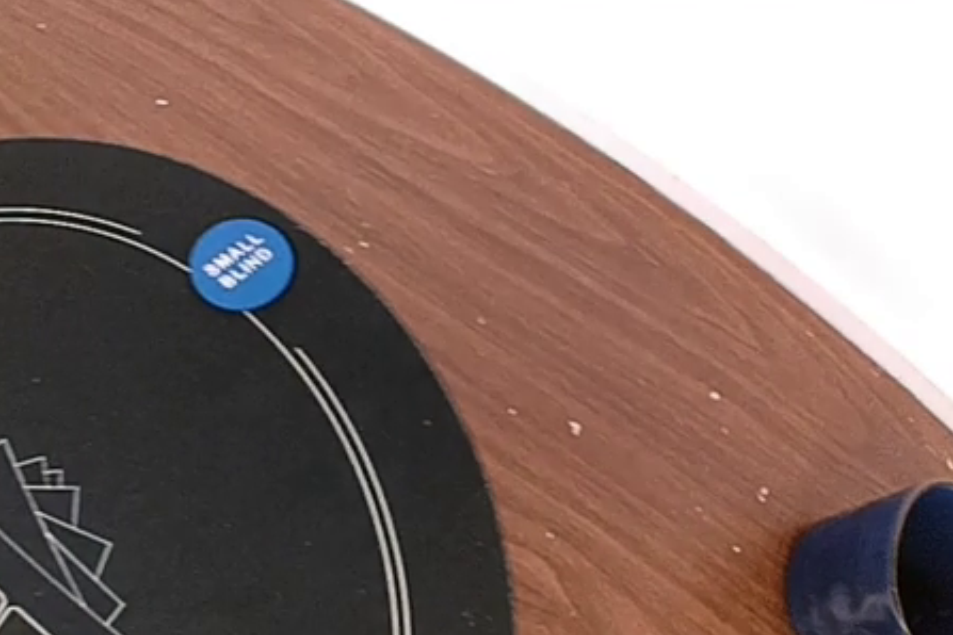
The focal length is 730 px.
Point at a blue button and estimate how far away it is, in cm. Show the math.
Pixel: (244, 256)
Edge pixels: (190, 265), (293, 265)
Apparent size = 293 - 190 = 103 px
Physical size ≈ 4.9 cm
Depth = focal length × physical size / apparent size = 730 × 4.9 / 103 = 34.7 cm
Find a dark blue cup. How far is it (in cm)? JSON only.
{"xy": [870, 604], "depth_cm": 27.4}
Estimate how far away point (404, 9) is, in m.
0.417
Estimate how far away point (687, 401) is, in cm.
36.5
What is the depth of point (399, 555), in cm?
30.4
